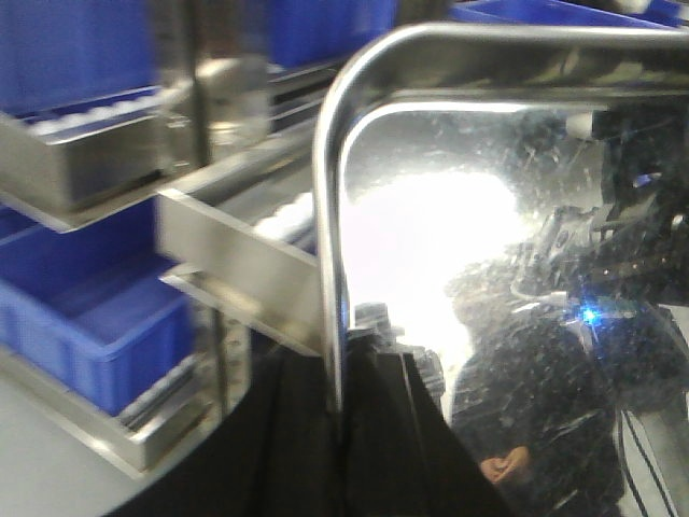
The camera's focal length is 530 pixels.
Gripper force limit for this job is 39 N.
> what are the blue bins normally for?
Holding and sorting parts or goods.
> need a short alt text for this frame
Shiny curved metal rim up close, with blue bins on metal racking out of focus behind.
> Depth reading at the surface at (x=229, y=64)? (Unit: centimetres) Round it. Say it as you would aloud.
fifty-three centimetres
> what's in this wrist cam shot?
A close, shiny metal-rimmed frame around a glary clear or reflective surface, with blurry blue bins and metal racking behind it.
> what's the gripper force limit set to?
It's set to 39 N.
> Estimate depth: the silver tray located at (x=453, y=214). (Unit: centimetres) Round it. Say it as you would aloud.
eighteen centimetres
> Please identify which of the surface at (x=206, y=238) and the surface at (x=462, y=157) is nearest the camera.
the surface at (x=462, y=157)
